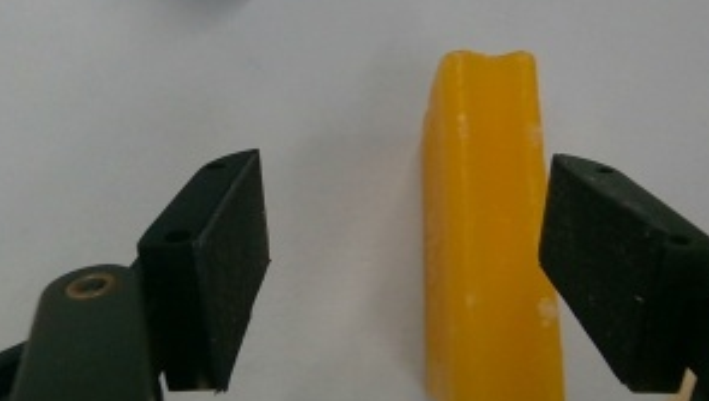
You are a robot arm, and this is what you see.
Along the viewing direction, how far away is pixel (188, 20) (cm)? Answer in JSON.
Answer:
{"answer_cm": 24.0}
Along the viewing direction, how far away is pixel (217, 99) (cm)? Answer in JSON.
Answer:
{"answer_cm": 22.9}
Along the viewing direction, how far away is pixel (383, 61) (cm)? Answer in JSON.
Answer:
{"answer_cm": 23.5}
Along the viewing direction, how far away is pixel (597, 267) (cm)? Answer in JSON.
Answer:
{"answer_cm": 8.9}
Along the viewing direction, how far away is pixel (520, 277) (cm)? Answer in JSON.
Answer:
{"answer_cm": 14.5}
